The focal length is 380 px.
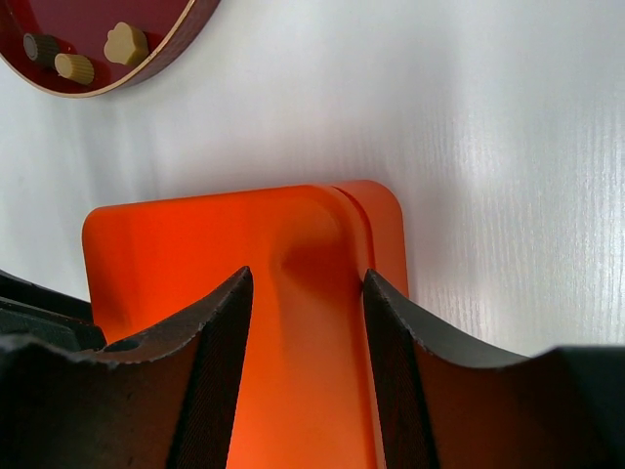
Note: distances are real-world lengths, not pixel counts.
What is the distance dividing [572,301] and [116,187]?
1.033 feet

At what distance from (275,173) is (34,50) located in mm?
226

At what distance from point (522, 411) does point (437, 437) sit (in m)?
0.028

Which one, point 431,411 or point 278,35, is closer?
point 431,411

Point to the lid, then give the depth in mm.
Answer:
[195, 264], 184 mm

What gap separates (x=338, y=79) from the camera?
20.8 centimetres

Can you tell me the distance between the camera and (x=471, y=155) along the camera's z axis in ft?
0.606

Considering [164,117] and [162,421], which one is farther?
[164,117]

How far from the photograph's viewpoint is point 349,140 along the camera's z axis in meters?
0.211

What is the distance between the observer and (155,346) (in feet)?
0.252

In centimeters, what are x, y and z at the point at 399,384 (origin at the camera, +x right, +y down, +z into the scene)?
(1.9, 3.4, 8.6)

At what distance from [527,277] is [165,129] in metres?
0.246

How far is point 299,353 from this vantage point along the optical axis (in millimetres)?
160

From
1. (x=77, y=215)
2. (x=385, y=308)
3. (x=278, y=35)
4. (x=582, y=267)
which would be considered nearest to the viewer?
(x=385, y=308)

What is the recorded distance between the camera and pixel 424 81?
18.8cm

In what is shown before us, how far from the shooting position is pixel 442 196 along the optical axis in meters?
0.194

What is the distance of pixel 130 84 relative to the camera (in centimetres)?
26.1

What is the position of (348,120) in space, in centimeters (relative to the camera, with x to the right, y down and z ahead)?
(1.9, -6.2, 21.0)
